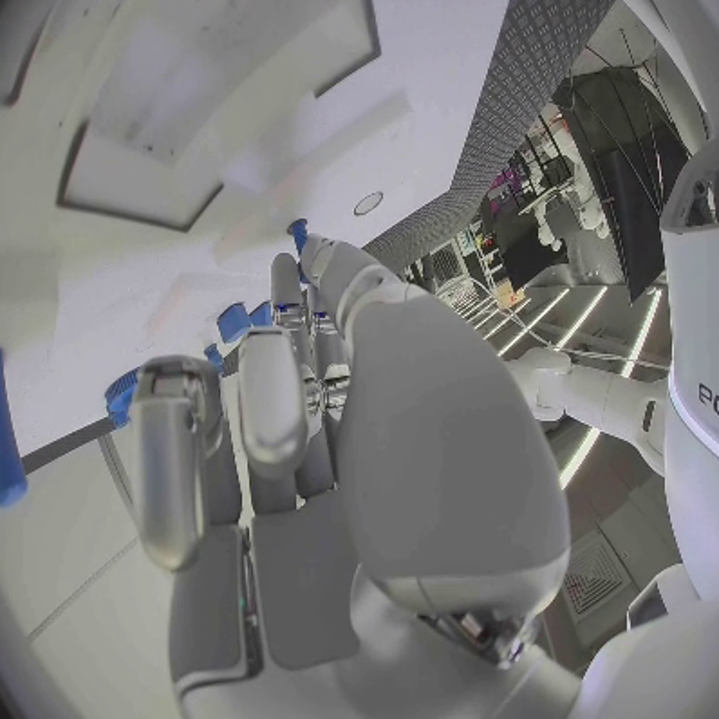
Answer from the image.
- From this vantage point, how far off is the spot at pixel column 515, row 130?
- 0.15 m.
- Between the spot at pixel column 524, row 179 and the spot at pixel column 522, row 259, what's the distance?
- 0.82 m.
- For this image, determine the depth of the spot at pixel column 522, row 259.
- 2.33 m.
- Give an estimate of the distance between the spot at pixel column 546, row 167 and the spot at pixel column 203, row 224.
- 2.69 m.
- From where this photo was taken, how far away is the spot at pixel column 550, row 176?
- 1.54 m.
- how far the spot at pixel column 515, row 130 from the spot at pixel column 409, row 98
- 0.16 m.
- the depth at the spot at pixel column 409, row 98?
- 0.08 m.
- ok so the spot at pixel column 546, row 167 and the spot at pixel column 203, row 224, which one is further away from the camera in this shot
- The spot at pixel column 546, row 167.
